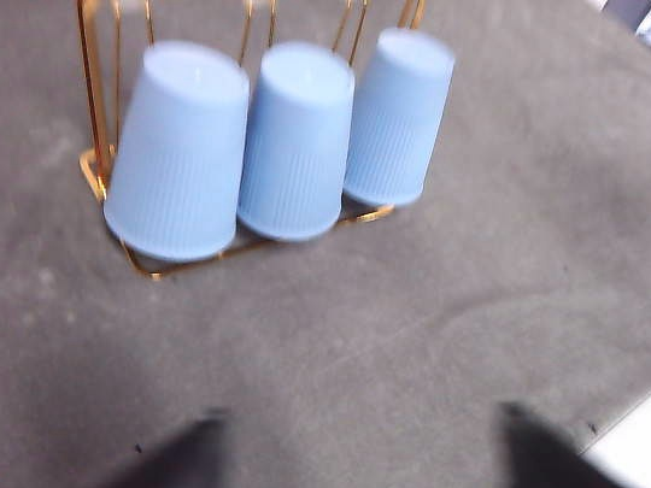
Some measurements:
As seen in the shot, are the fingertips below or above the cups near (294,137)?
below
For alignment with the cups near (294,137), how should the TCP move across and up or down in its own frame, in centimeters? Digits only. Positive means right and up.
[-4.4, 4.1]
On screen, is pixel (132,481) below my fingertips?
yes
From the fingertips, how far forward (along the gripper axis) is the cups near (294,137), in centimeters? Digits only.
23.7
